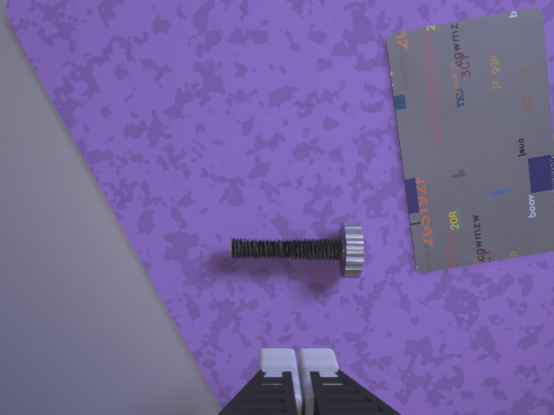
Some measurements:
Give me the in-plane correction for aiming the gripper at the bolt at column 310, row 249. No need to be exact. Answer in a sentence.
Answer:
Shift 0 inches right and 1 inch up.
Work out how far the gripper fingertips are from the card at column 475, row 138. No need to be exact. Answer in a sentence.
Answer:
It's 4 inches.
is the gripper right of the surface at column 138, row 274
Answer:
Yes.
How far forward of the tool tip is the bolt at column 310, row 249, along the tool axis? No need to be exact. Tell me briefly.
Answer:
1 inch more.
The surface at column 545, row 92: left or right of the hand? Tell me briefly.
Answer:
From what I can see, right.
